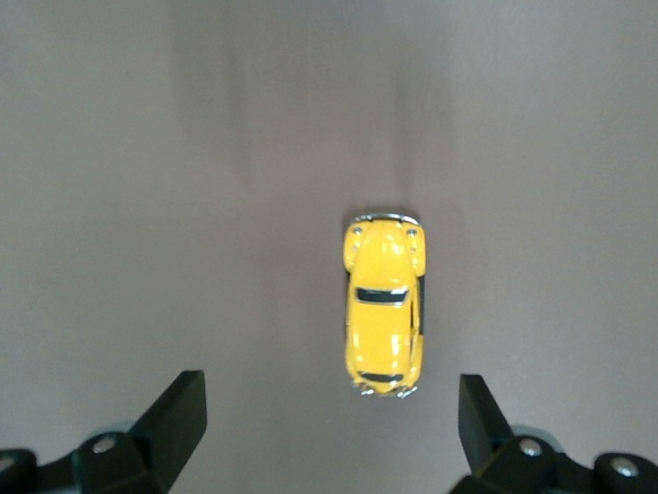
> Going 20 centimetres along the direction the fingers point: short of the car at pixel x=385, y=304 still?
no
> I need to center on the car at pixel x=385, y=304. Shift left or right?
right
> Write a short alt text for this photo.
A robot gripper's open fingers are near a small object on a plain grey surface.
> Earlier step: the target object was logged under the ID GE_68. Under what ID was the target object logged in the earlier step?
GE_68
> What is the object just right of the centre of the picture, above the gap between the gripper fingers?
A yellow toy car
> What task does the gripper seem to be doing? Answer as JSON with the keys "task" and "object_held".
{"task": "probably picking up or having just put down the toy car", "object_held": false}
